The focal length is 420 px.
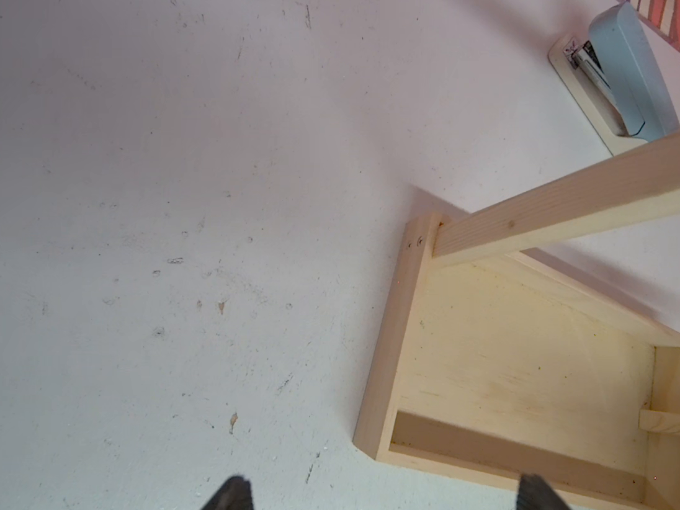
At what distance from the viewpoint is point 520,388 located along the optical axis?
1.047 feet

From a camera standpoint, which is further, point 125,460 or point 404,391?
point 404,391

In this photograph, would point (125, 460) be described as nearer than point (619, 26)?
Yes

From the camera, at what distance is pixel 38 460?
21.6 centimetres

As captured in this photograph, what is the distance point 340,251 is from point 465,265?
0.340 feet

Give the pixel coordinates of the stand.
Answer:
(512, 365)

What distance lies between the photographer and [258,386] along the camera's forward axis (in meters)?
0.25

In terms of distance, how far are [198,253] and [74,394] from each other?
0.295 feet

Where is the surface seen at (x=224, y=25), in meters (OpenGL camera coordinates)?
(-0.072, 0.138, -0.281)

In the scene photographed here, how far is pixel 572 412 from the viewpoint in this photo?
1.097 feet

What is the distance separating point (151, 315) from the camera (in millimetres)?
241

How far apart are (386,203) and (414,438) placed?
0.16 meters

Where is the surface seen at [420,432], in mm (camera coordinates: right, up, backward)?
(58, -117, -284)

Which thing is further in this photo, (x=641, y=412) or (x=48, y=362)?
(x=641, y=412)

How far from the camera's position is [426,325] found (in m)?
0.30

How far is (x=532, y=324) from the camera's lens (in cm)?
33.2

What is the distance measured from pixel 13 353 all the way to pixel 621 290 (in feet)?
1.52

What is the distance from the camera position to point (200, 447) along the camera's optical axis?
239 millimetres
